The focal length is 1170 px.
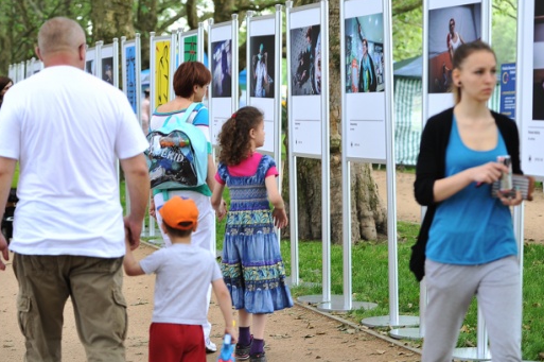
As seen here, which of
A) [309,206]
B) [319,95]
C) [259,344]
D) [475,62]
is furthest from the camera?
[309,206]

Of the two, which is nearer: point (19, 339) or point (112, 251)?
point (112, 251)

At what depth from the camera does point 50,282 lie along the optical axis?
16.6ft

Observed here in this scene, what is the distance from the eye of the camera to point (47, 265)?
5.00 m

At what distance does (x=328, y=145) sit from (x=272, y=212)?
1859 mm

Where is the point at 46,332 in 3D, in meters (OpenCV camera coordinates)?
(-1.00, 0.67, 5.19)

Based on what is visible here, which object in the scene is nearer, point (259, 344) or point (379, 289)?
point (259, 344)

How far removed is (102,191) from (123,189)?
18.9 m

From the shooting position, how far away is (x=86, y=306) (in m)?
5.03

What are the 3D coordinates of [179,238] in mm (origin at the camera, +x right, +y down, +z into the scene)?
(-442, 274, 5604)

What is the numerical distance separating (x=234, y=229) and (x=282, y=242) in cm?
649

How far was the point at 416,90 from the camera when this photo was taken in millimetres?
29052

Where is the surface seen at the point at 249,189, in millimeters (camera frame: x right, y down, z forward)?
(-143, 54, 7500)

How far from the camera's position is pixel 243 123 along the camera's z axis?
7341 millimetres

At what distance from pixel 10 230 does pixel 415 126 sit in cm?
1783

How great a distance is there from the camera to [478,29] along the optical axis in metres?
7.25

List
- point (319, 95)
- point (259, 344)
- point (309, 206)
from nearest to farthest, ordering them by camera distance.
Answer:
point (259, 344) < point (319, 95) < point (309, 206)

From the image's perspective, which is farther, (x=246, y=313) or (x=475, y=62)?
(x=246, y=313)

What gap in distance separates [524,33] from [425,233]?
1830 millimetres

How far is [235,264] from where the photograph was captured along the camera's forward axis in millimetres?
7612

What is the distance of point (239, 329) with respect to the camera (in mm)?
7721

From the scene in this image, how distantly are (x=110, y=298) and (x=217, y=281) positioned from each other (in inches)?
28.3

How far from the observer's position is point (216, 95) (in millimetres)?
11964
